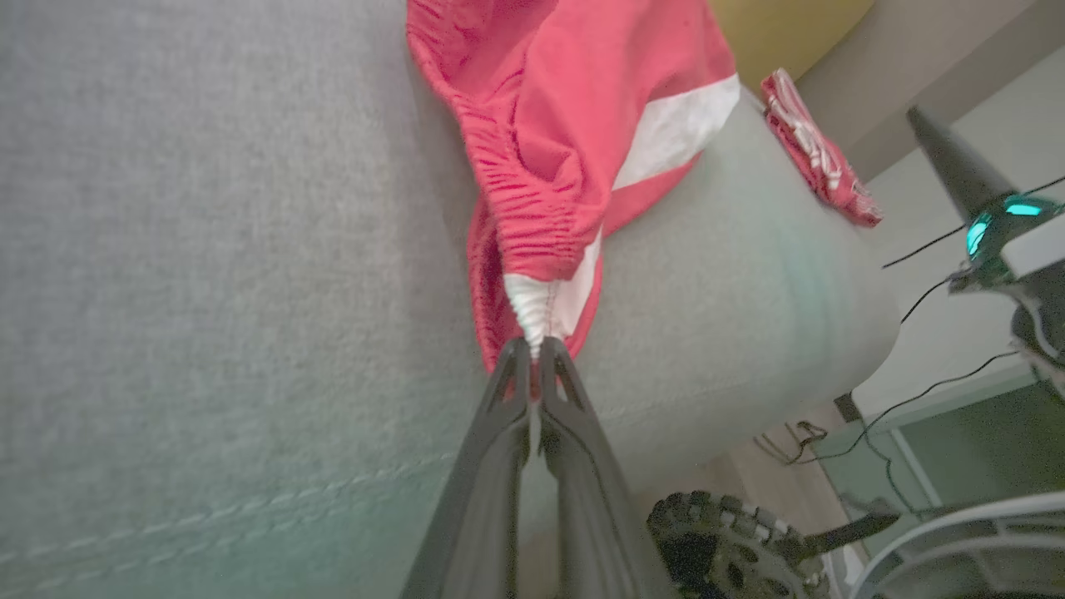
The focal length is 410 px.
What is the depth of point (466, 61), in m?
0.167
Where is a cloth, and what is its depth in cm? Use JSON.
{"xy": [819, 159], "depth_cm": 44.0}
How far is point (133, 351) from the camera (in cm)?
8.5
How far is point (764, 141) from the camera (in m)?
0.420
